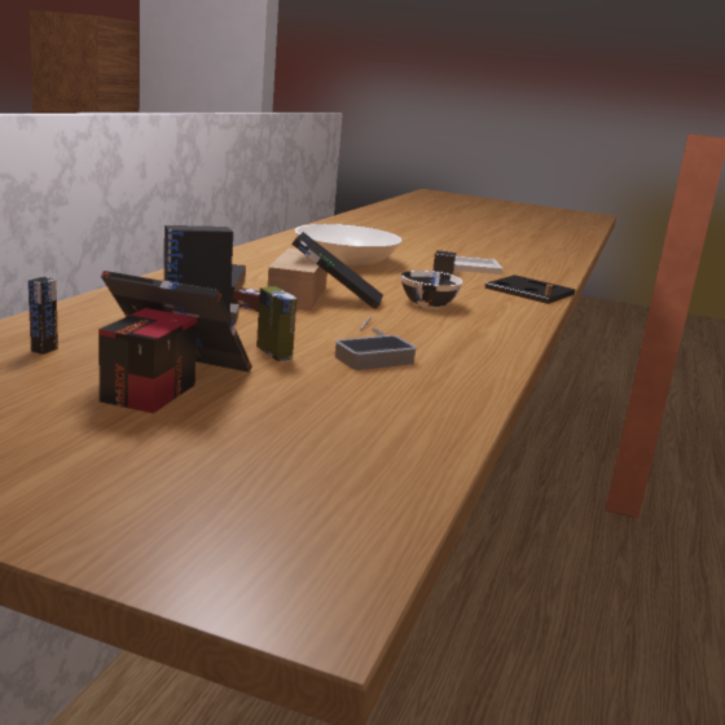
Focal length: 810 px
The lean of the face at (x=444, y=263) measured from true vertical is 0°.
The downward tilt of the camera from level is 19°.
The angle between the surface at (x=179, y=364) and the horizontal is 90°.
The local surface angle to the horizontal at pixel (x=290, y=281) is 90°.
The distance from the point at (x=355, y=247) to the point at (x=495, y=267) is 10 in.
